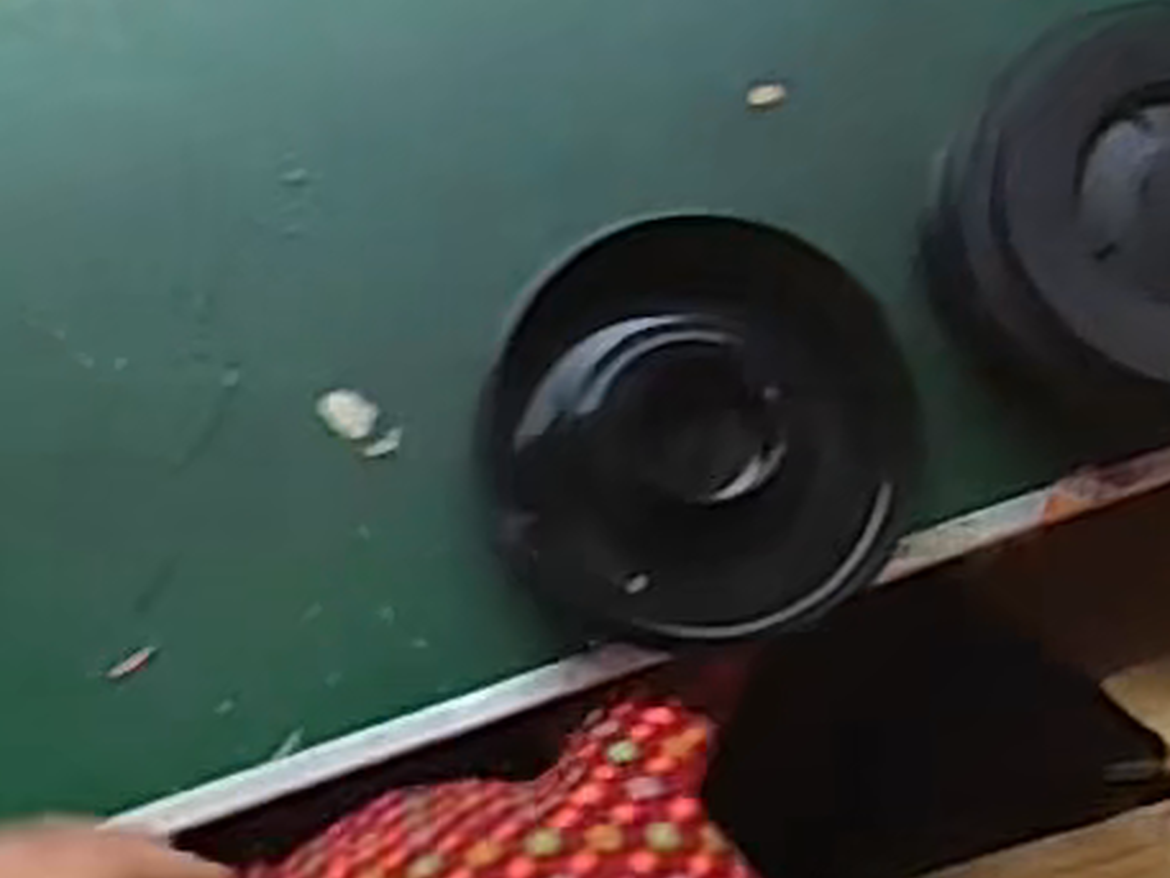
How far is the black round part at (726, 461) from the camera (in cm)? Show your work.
Opposite edges: (478, 433), (921, 433)
Physical span ≈ 12.6 cm
Span in the image = 921 - 478 = 443 px
Focal length ≈ 1840 px
Distance from the camera = focal length × physical span / span in the image = 1840 × 12.6 / 443 = 52.3 cm
